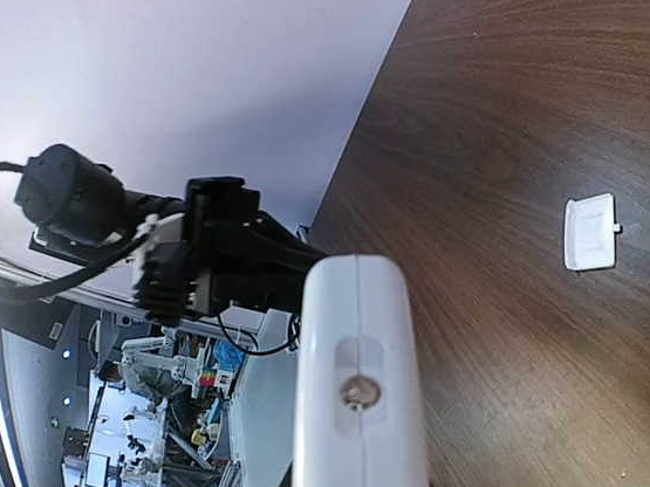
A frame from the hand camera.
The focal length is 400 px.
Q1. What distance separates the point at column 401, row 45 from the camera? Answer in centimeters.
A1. 61.2cm.

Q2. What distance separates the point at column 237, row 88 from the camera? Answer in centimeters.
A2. 68.5cm.

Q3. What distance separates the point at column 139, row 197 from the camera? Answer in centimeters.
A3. 29.0cm.

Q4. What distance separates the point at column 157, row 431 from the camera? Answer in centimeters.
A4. 320.3cm.

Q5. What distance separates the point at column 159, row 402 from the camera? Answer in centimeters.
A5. 326.3cm.

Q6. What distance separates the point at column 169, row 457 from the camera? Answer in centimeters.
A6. 307.4cm.

